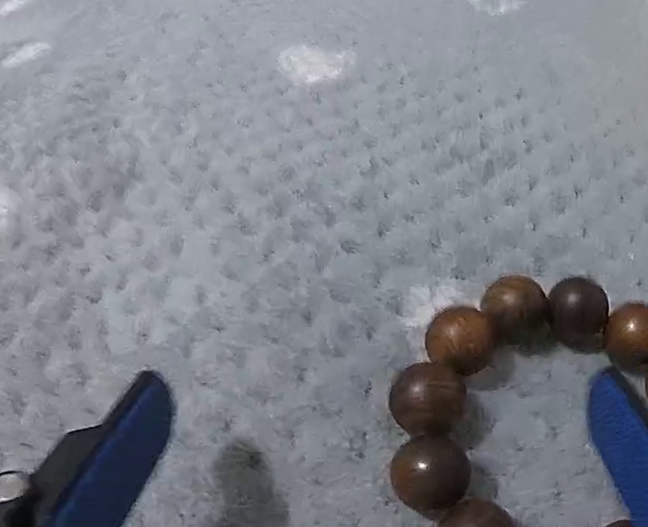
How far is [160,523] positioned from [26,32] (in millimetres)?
346

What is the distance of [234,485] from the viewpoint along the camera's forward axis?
0.13 m

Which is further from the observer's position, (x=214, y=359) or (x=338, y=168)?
(x=338, y=168)

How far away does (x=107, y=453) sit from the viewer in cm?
8.2

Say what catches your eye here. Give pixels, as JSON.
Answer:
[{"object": "brown wooden bead bracelet", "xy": [470, 443]}]

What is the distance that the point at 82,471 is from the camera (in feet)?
0.25

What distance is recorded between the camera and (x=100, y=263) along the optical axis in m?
0.18

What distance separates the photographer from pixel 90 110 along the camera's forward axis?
23.8cm

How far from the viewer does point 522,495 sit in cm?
12.1

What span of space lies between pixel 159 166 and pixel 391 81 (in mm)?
107

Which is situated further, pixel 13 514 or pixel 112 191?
pixel 112 191

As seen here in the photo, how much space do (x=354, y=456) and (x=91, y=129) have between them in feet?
0.60

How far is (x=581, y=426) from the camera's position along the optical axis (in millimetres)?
130

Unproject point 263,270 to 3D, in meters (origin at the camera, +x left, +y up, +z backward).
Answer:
(0.019, -0.002, -0.169)

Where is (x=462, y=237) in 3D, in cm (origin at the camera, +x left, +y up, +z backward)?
(-4.5, 0.8, -17.2)

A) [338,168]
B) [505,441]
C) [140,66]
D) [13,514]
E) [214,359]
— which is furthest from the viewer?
[140,66]

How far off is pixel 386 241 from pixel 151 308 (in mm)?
78

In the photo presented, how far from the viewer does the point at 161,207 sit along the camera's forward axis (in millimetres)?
191
